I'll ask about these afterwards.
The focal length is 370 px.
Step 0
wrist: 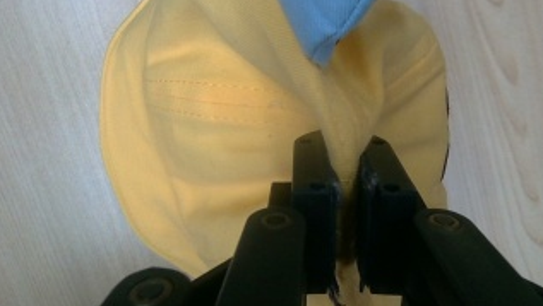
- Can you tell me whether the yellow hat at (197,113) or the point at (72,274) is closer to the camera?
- Of the point at (72,274) and the yellow hat at (197,113), the one nearer the lens is the yellow hat at (197,113).
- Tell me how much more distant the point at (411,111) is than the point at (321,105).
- The depth of the point at (411,111) exceeds that of the point at (321,105) by 3.6 centimeters.
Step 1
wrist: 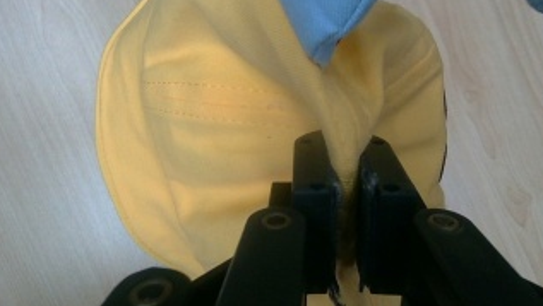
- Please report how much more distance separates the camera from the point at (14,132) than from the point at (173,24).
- The depth of the point at (14,132) exceeds that of the point at (173,24) by 16.0 centimeters.
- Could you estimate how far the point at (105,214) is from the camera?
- Measured from the camera, the point at (105,214) is 28.1 centimeters away.
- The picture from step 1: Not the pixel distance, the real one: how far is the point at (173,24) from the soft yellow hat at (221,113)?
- The distance from the point at (173,24) to the soft yellow hat at (221,113) is 3.1 centimeters.
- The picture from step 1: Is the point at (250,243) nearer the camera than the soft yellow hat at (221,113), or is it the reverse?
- Between the point at (250,243) and the soft yellow hat at (221,113), the lens is nearest to the point at (250,243).
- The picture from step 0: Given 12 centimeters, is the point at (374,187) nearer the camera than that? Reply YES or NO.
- YES
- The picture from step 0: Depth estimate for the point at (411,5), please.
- In camera coordinates, the point at (411,5) has a depth of 22.0 centimeters.
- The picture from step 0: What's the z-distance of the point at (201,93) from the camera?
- Looking through the camera, the point at (201,93) is about 11.4 centimeters away.
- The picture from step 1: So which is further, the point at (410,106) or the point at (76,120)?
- For the point at (410,106) versus the point at (76,120), the deeper object is the point at (76,120).
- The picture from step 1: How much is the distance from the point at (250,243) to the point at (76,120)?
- Straight-line distance, the point at (250,243) to the point at (76,120): 25.4 centimeters.
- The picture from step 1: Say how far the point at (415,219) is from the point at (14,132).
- The point at (14,132) lies at a distance from the point at (415,219) of about 29.1 centimeters.
